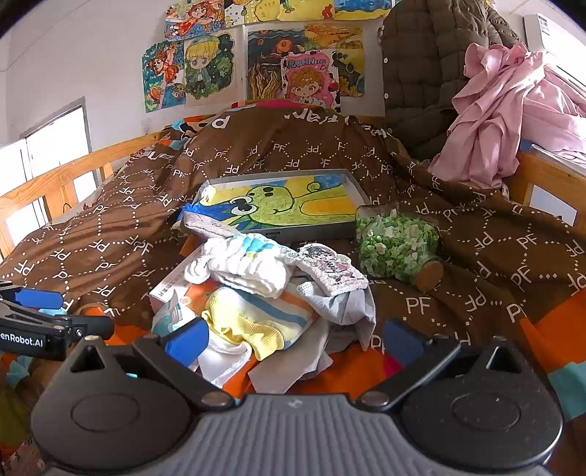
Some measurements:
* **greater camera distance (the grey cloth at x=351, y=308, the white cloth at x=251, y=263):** the white cloth
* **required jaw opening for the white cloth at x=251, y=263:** 4.6 inches
